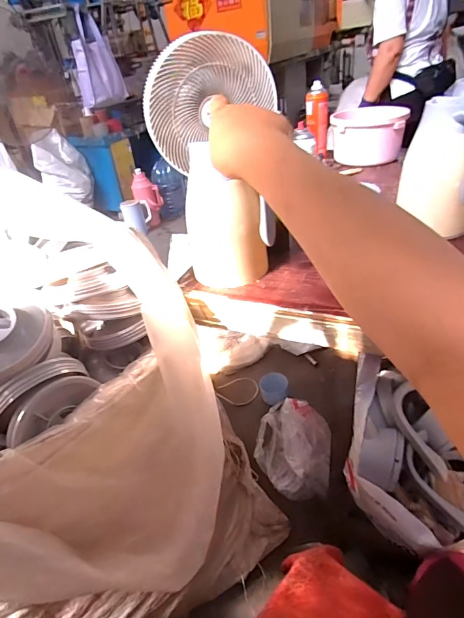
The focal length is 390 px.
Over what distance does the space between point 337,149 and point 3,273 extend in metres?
0.985

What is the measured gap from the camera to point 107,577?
1.474 ft

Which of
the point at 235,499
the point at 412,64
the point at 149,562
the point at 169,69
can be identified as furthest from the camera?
the point at 412,64

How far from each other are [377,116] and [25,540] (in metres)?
1.264

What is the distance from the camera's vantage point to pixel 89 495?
1.915ft

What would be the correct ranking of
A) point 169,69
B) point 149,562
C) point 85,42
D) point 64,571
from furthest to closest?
1. point 85,42
2. point 169,69
3. point 149,562
4. point 64,571

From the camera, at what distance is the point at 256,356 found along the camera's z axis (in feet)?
5.008

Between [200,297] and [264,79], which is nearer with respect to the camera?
[200,297]

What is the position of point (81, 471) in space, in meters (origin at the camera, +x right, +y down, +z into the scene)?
(-0.205, 0.221, 0.523)

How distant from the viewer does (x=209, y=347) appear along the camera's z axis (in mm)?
1595

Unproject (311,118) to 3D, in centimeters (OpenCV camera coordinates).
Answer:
(24.8, -59.5, 120.2)

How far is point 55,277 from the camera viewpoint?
65.8cm

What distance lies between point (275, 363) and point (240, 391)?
171mm

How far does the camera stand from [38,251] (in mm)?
709

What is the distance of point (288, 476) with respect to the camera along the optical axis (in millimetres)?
1103

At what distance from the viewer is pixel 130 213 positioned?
258.7 cm

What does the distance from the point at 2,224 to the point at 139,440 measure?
52.1cm

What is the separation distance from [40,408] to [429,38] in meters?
1.986

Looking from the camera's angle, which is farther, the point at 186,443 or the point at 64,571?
the point at 186,443

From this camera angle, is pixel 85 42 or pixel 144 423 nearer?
pixel 144 423

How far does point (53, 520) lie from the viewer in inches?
22.09

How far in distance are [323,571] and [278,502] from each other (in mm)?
478

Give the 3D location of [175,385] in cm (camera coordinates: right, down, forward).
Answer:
(-8.4, 11.2, 56.7)
